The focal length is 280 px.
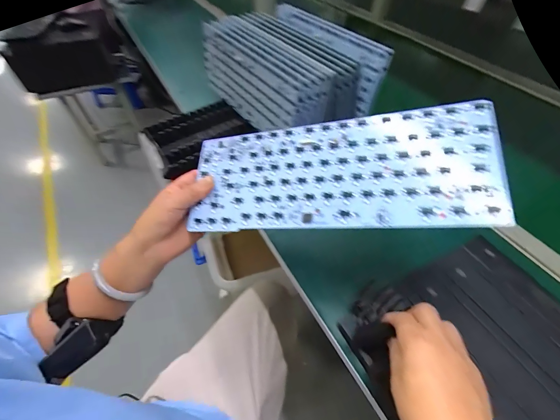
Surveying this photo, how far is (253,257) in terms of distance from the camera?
3.911 ft

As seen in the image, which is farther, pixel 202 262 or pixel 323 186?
pixel 202 262

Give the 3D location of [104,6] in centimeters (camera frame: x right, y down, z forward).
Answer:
(-76.6, -88.9, 120.2)

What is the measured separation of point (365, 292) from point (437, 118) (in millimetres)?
212

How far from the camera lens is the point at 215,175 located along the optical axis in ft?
1.098

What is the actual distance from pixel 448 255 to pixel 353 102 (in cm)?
30.4

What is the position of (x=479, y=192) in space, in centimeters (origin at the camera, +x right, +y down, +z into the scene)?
(16.8, -1.5, 23.2)

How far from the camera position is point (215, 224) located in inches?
12.38

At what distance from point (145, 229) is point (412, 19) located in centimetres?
155.8

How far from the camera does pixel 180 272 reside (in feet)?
2.836

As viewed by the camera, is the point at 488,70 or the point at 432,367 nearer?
the point at 432,367

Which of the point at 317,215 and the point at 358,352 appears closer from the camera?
the point at 317,215

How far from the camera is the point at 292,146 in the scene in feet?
1.022

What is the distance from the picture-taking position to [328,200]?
0.903 ft

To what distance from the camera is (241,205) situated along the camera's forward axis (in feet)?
1.015

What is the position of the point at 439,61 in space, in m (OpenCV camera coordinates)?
(0.533, -0.496, 0.921)

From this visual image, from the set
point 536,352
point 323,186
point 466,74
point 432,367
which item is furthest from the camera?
point 466,74

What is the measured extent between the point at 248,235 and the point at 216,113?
650mm

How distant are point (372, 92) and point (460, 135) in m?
0.319

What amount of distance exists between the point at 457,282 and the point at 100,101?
7.733 feet

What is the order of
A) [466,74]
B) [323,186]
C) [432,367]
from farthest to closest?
[466,74], [323,186], [432,367]

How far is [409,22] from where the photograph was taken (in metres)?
1.304

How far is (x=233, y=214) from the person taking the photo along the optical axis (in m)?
0.308
